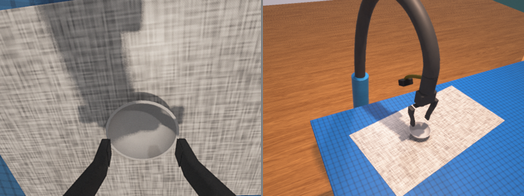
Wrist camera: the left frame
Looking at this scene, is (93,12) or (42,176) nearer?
(93,12)

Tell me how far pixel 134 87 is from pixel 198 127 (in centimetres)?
10.7

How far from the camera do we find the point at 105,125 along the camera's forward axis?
20.5 centimetres

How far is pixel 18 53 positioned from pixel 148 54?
0.151 meters

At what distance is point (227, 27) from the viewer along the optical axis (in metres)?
0.148

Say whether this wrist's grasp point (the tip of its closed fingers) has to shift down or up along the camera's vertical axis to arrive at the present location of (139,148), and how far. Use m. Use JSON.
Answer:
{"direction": "down", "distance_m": 0.023}

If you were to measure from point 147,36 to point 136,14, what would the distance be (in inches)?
0.98

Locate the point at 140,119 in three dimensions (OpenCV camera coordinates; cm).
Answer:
(1.4, 2.8, 19.3)

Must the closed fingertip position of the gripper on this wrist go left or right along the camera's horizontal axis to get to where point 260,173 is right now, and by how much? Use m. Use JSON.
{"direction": "right", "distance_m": 0.194}

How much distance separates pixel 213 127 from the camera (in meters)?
0.198

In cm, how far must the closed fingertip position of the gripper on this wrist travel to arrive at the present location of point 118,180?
14.9

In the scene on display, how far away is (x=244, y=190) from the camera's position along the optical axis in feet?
0.810

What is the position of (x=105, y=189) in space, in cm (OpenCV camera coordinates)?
(-4.6, 16.6, 26.3)

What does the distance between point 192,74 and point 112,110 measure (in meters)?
0.109

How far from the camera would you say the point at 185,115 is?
0.631ft

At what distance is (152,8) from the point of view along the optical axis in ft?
0.473

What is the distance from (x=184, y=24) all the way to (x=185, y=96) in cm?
8.2

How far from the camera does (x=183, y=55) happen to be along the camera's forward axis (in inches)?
6.35

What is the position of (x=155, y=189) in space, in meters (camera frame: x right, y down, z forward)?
(0.045, 0.162, 0.256)

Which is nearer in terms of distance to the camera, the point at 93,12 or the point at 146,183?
the point at 93,12

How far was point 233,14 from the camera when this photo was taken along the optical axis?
0.143 meters

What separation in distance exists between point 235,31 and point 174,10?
0.225 feet

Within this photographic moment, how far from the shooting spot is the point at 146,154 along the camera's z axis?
199 millimetres

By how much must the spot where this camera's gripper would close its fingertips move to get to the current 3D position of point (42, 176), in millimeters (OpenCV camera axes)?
(-170, 91, 112)

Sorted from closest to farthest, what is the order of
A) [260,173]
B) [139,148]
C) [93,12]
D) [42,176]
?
[93,12], [139,148], [260,173], [42,176]

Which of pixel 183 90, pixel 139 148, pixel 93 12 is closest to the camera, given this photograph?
pixel 93 12

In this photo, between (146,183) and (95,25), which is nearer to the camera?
(95,25)
